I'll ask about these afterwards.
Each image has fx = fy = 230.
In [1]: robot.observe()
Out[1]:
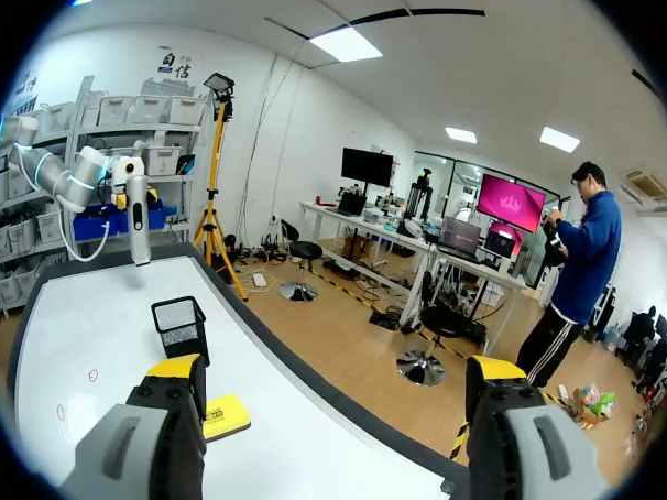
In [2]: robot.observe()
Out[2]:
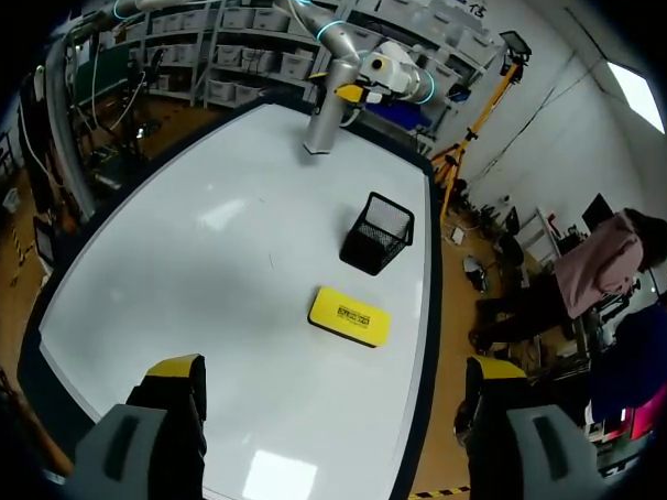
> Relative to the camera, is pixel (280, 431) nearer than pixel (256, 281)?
yes
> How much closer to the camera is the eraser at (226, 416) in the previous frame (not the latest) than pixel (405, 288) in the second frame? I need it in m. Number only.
0.18
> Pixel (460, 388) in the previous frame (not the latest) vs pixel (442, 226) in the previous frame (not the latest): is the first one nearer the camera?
yes
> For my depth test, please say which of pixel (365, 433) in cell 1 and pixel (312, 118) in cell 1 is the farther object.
pixel (312, 118) in cell 1
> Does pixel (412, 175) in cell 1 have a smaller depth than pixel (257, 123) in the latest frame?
no
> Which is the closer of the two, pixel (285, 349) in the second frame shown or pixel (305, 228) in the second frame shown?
pixel (285, 349) in the second frame shown
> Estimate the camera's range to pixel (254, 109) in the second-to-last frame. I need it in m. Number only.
2.28
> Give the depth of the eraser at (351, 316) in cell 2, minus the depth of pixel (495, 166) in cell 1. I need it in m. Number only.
-3.98
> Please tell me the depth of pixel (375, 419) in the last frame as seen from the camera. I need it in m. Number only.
0.24
